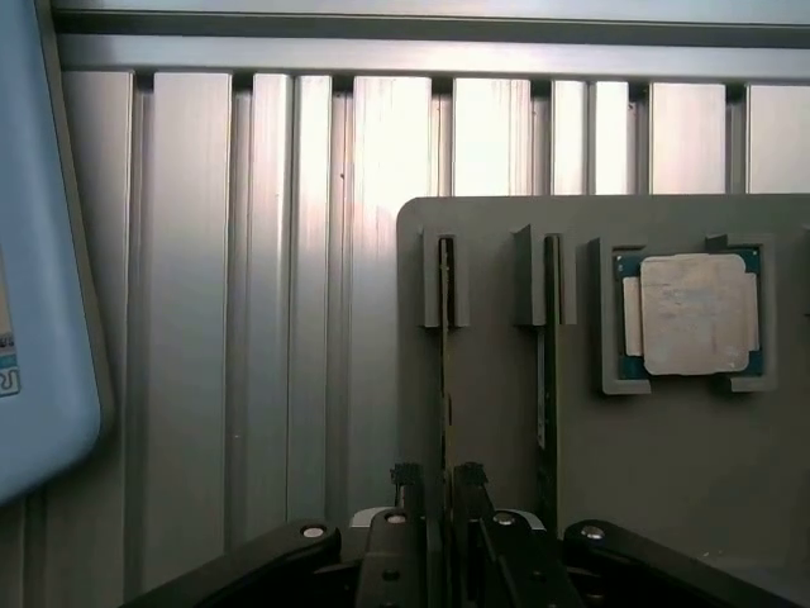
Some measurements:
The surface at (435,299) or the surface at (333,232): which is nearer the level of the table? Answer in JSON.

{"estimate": "surface at (333,232)"}

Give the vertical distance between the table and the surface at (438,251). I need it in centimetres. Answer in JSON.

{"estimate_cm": 2.9}

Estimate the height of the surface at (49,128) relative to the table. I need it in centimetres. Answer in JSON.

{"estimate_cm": 2.8}

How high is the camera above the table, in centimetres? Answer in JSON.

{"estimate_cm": 19.7}

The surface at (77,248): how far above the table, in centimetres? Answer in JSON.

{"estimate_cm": 2.4}

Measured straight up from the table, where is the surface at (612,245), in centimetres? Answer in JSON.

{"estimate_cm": 1.8}

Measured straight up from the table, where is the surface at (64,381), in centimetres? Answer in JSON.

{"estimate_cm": 3.4}

